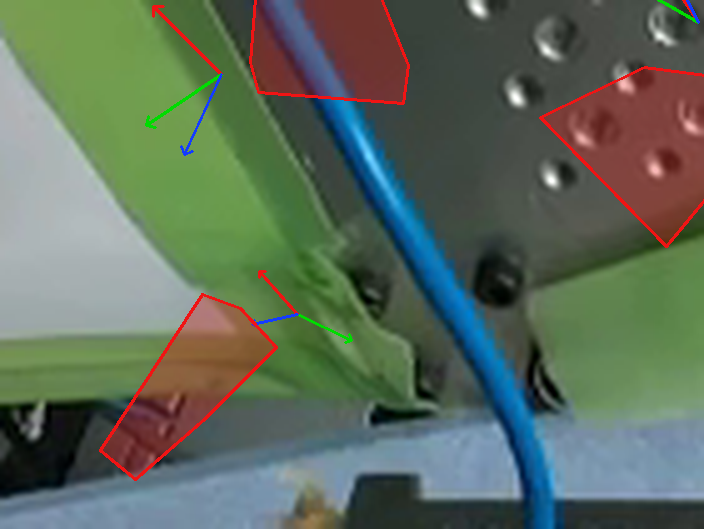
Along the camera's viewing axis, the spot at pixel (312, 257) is 31.0 cm out.
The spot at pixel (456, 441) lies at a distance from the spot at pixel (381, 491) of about 21.7 cm.
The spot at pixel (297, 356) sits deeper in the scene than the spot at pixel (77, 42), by 6.2 cm.
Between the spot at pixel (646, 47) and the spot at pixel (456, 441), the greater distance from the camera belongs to the spot at pixel (456, 441).
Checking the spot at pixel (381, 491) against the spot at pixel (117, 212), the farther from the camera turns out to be the spot at pixel (117, 212).
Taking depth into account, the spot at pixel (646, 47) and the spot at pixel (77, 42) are 10.4 cm apart.
